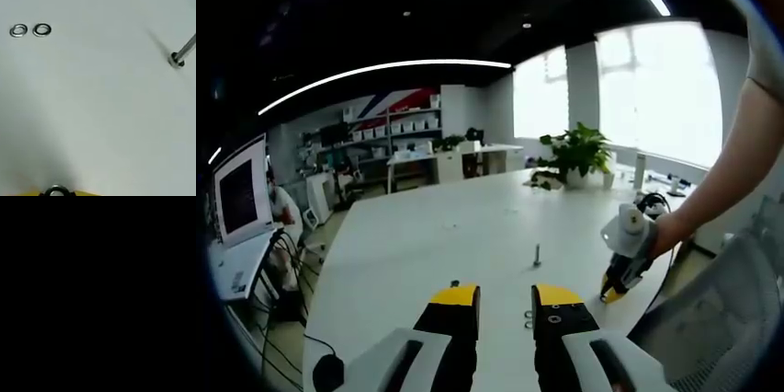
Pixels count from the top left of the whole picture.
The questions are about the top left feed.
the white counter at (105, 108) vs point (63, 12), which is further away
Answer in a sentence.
Checking the white counter at (105, 108) against point (63, 12), the farther from the camera turns out to be point (63, 12).

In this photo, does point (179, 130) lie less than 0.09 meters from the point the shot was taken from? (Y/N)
N

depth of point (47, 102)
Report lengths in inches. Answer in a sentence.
In camera coordinates, point (47, 102) has a depth of 5.4 inches.

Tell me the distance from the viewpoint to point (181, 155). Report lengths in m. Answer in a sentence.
Point (181, 155) is at a depth of 0.151 meters.

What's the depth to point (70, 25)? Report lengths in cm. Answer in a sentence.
Looking through the camera, point (70, 25) is about 17.6 centimeters away.

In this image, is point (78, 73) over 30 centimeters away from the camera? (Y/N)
N

